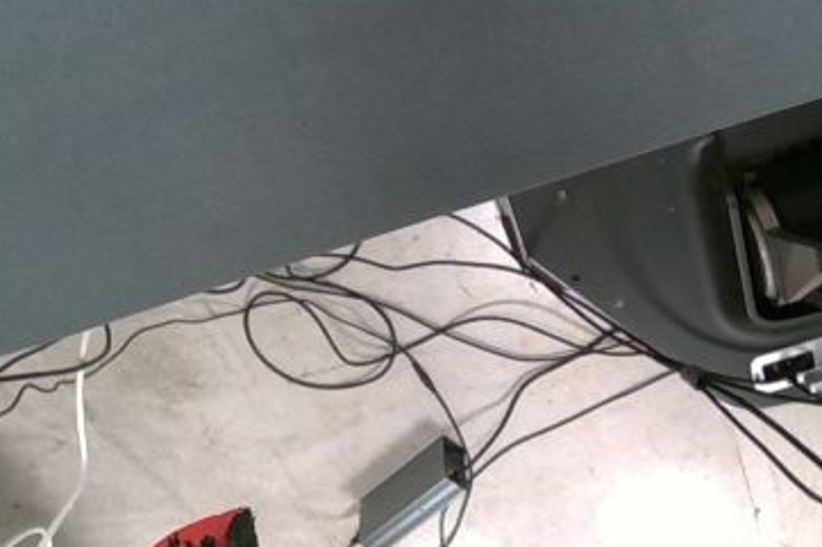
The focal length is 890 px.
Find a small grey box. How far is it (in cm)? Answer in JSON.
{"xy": [430, 482], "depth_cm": 152.6}
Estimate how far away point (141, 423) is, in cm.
148.6
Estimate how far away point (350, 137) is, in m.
0.23
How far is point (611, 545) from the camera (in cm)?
181.6
